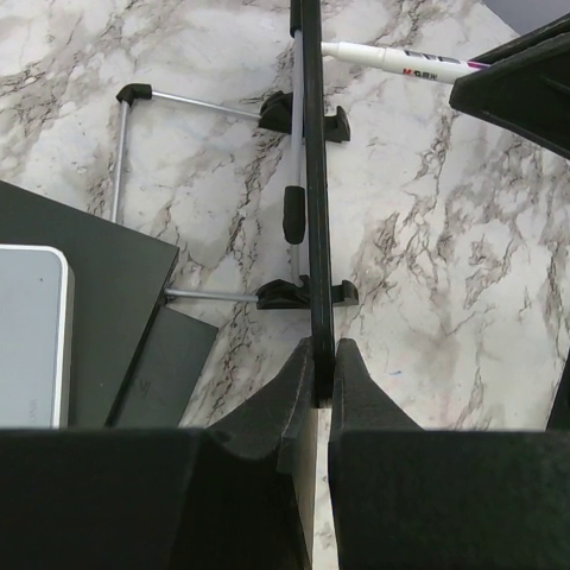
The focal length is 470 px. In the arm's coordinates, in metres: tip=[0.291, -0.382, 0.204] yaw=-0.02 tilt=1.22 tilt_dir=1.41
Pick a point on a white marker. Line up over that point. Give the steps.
White marker: pixel (435, 68)
Going straight down, the gripper lands at: (242, 399)
Offset right in the image ≈ 0.044 m
Offset up in the image ≈ 0.124 m
Image right, in the arm's axes = (cos(yaw), sin(yaw)) = (cos(-0.02), sin(-0.02)) = (1.000, -0.020)
Image up, in the arm's axes = (-sin(yaw), cos(yaw)) = (0.020, 1.000)
Move = offset right × image right + offset up × image up = 0.044 × (1.000, -0.020) + 0.124 × (0.020, 1.000) = (0.046, 0.123) m
Target = tip + move = (0.291, -0.382) + (0.046, 0.123) = (0.337, -0.259) m
Length of the move = √(0.046² + 0.123²) = 0.131 m
Lined up before moving (within 0.02 m)? 0.131 ≥ 0.02, so no
